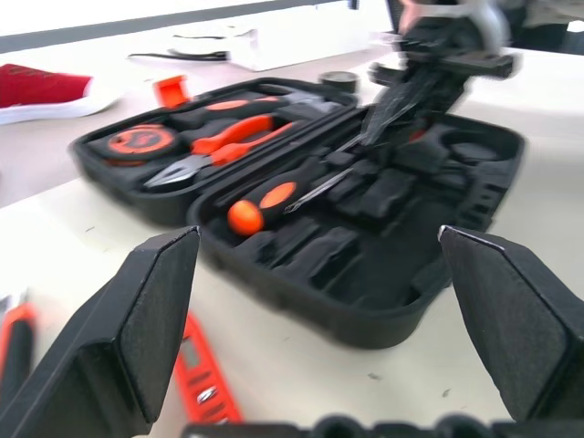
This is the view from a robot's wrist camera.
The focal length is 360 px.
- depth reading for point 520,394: 6.8 centimeters
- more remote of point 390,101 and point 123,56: point 123,56
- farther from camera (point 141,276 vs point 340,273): point 340,273
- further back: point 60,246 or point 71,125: point 71,125
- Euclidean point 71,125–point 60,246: 23.6 centimeters
